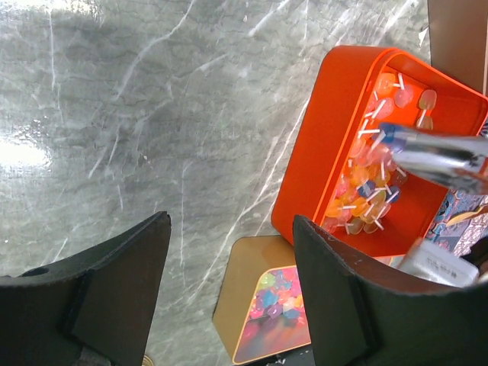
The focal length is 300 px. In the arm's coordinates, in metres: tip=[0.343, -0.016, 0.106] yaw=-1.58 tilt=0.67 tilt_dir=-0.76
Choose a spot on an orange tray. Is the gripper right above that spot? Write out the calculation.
Orange tray: pixel (351, 69)
Where the gripper would land: (175, 163)
Offset right in the image ≈ 0.128 m
Offset up in the image ≈ 0.067 m
Image right, in the arm's axes = (cos(yaw), sin(yaw)) = (cos(-1.58), sin(-1.58)) = (-0.009, -1.000)
Image up, in the arm's axes = (-sin(yaw), cos(yaw)) = (1.000, -0.009)
Move = offset right × image right + offset up × image up = 0.128 × (-0.009, -1.000) + 0.067 × (1.000, -0.009) = (0.066, -0.129) m
Target = tip + move = (0.343, -0.016) + (0.066, -0.129) = (0.409, -0.145) m
Distance to move = √(0.066² + (-0.129)²) = 0.145 m
Lined up (within 0.02 m)? 0.145 ≥ 0.02, so no
